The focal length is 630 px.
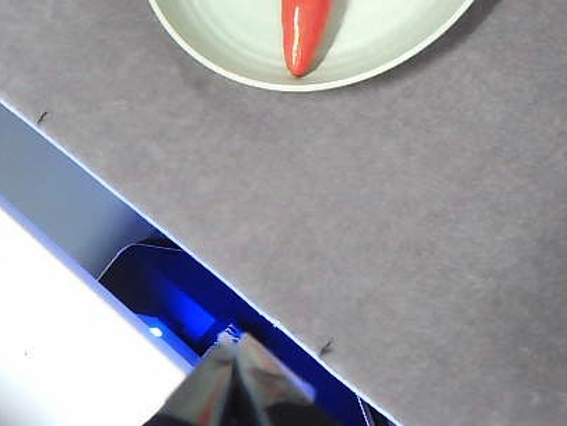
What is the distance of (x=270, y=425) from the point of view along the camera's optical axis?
9.2 centimetres

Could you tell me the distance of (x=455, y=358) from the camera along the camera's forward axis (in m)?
0.32

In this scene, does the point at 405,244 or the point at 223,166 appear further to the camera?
the point at 223,166

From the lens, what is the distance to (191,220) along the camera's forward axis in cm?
35.6

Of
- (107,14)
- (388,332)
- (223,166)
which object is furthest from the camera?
(107,14)

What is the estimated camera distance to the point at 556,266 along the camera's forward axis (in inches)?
12.60

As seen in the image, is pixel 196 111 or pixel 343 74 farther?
pixel 196 111

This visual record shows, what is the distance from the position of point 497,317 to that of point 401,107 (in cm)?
11.9

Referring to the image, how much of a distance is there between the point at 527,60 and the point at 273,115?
0.13 metres

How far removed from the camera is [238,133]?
359 millimetres

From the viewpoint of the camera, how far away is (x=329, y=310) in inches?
13.24

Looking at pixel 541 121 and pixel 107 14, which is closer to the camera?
pixel 541 121

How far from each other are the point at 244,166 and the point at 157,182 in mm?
52

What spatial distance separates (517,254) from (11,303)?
279mm

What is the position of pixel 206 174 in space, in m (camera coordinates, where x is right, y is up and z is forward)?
(-0.044, 0.022, 0.359)

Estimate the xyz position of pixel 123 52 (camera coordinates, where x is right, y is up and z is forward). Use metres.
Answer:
(-0.096, 0.097, 0.378)

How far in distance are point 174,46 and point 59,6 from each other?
82mm

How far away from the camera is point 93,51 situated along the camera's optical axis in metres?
0.38

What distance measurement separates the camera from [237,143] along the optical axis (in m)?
0.36

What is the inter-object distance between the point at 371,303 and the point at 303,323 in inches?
1.48

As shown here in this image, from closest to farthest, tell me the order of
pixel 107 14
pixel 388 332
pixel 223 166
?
pixel 388 332 → pixel 223 166 → pixel 107 14

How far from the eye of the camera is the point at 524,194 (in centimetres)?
32.7

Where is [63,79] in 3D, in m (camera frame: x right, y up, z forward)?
(-0.135, 0.082, 0.382)
